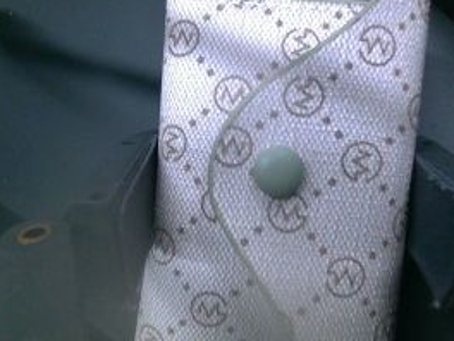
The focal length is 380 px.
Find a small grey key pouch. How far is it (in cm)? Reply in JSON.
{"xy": [288, 167], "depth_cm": 6.6}
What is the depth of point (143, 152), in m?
0.080
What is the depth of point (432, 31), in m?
0.110
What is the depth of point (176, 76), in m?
0.074
